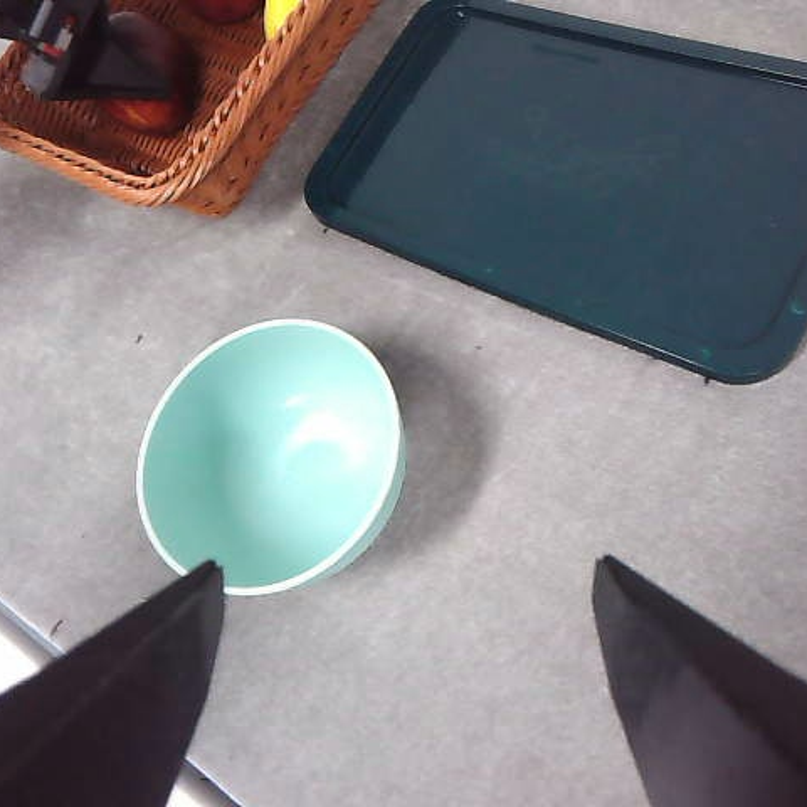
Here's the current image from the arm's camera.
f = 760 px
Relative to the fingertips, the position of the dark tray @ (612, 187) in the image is higher.
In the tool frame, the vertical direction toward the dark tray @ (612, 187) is up.
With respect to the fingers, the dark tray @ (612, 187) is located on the right.
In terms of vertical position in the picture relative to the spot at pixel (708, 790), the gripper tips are further up.
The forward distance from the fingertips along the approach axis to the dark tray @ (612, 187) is 11.0 in.
